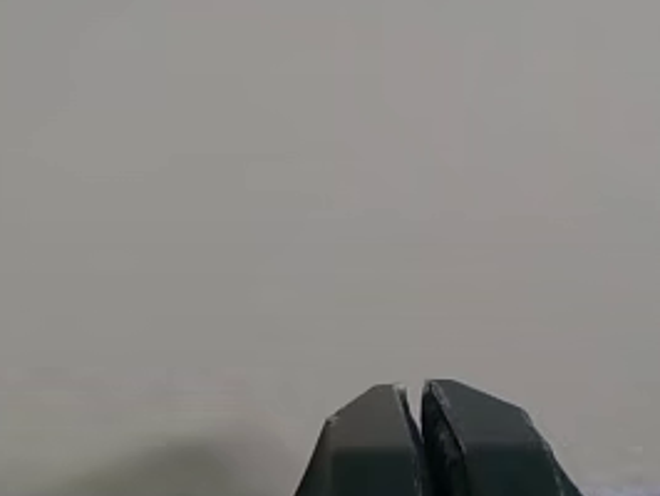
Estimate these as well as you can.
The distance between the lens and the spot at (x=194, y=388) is 0.120 m.
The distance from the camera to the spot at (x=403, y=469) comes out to 0.078 m.
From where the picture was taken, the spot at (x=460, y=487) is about 0.075 m away.
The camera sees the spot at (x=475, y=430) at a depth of 0.083 m.
